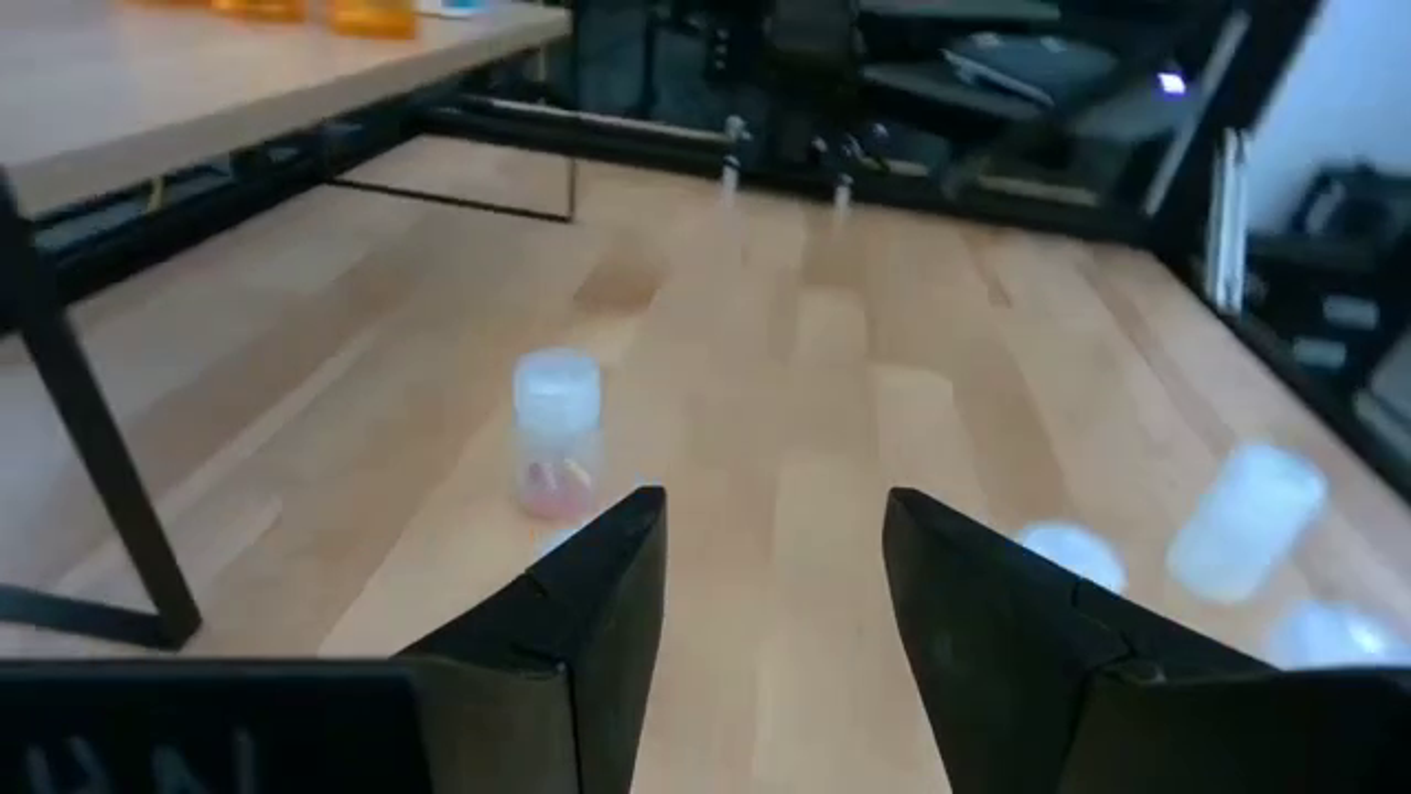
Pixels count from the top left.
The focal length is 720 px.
**Question:** Judging by the image, how wide do you think the white bottle located at (556,373) is?
**Answer:** 3.1 cm

**Question:** how far away is the white bottle located at (556,373) from the camera in this shot
**Answer:** 26.5 cm

**Question:** how long is the white bottle located at (556,373)
**Answer:** 6.9 cm

